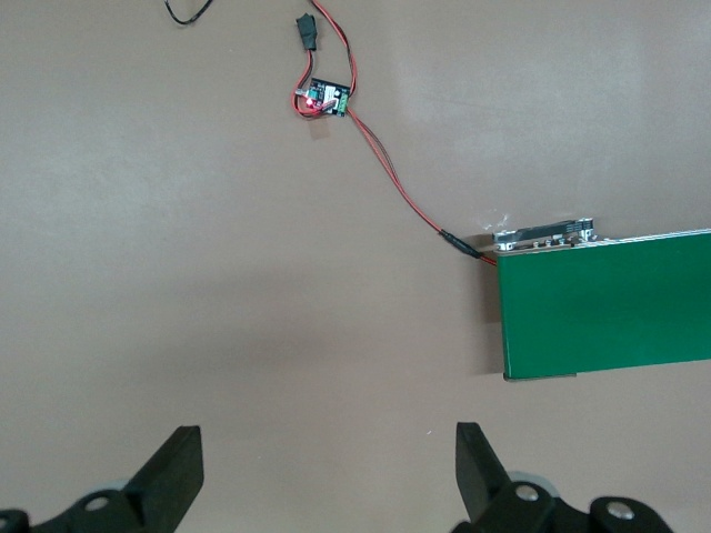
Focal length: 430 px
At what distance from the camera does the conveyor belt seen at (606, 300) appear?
48.4 centimetres

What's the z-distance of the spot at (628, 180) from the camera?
52.6 centimetres

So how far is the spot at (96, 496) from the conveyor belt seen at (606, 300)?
51.3 centimetres

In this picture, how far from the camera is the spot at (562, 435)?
59.2 centimetres

